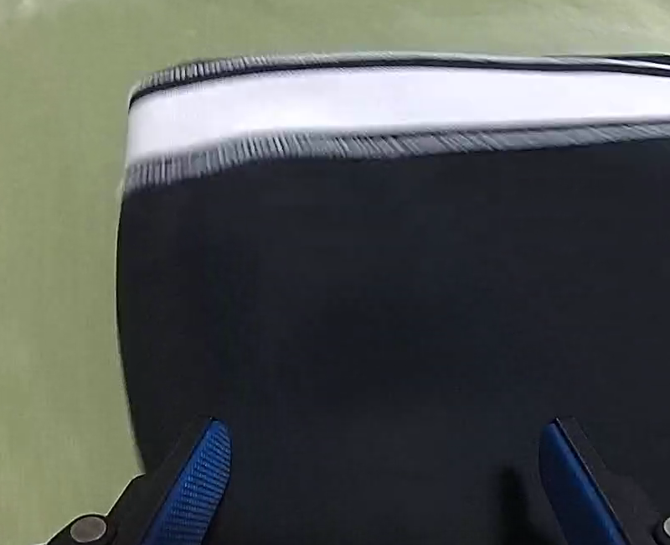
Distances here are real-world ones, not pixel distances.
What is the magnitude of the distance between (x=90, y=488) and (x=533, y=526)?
138mm

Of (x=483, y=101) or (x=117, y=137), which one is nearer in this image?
(x=483, y=101)

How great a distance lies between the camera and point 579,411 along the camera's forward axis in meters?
0.13

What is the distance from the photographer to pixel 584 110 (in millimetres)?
198

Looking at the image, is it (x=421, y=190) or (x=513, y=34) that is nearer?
(x=421, y=190)

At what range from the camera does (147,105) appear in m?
0.18

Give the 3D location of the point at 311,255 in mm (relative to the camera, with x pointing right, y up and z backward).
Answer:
(-7, 5, -155)

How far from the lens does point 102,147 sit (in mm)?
240

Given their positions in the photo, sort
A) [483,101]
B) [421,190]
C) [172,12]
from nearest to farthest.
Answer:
[421,190] < [483,101] < [172,12]

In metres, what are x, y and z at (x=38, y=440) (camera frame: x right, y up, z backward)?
(-0.107, -0.058, -0.156)

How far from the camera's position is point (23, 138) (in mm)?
244

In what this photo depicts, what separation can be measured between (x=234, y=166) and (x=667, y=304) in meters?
0.16

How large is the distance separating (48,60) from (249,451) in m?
0.30

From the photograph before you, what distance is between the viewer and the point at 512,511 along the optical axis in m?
0.12

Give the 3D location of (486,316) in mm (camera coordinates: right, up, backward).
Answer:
(45, -13, -148)

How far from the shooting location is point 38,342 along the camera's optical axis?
17.7 cm

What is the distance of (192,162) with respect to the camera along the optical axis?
17.0 centimetres

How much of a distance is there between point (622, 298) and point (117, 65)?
300 millimetres

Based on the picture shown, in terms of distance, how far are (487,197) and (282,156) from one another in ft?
0.23

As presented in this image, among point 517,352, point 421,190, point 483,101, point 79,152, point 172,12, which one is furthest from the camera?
point 172,12

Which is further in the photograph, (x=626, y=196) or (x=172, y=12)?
(x=172, y=12)

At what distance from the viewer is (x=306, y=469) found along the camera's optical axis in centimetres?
12.4
